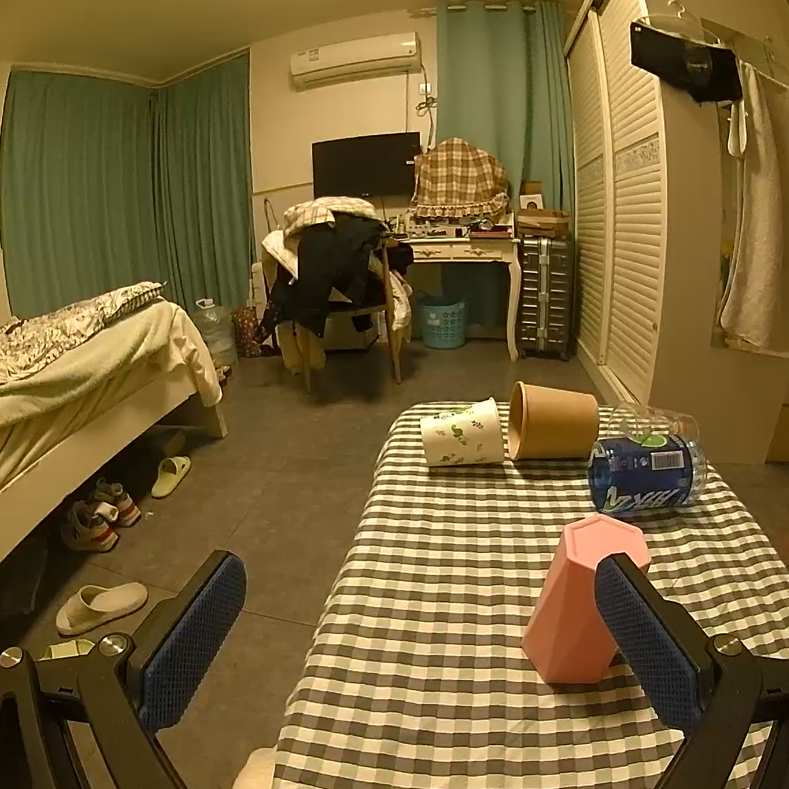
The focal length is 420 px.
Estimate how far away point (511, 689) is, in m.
0.223
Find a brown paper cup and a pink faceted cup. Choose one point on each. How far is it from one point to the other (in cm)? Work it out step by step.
Brown paper cup: pixel (556, 422), depth ≈ 42.6 cm
Pink faceted cup: pixel (584, 600), depth ≈ 19.8 cm
Offset in the image plane ≈ 11.4 cm
Depth offset = 42.6 - 19.8 = 22.8 cm
Total distance = √(offset in the image plane² + depth offset²) = √(11.4² + 22.8²) = 25.5 cm
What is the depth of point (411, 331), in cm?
277.8
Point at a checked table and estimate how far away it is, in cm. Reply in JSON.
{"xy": [436, 652], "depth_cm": 25.3}
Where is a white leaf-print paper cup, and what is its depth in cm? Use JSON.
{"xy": [462, 432], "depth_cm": 43.1}
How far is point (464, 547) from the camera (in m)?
0.347
